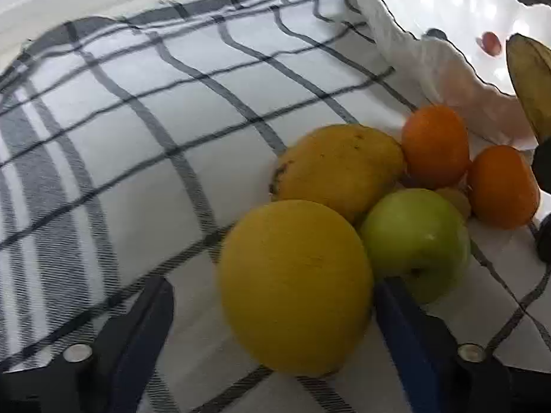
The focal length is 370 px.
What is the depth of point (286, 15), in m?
0.320
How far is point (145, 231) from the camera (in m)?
0.167
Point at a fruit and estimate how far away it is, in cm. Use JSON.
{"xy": [296, 281], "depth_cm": 10.1}
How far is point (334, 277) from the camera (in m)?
0.103
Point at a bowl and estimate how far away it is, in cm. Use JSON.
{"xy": [408, 0], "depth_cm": 31.0}
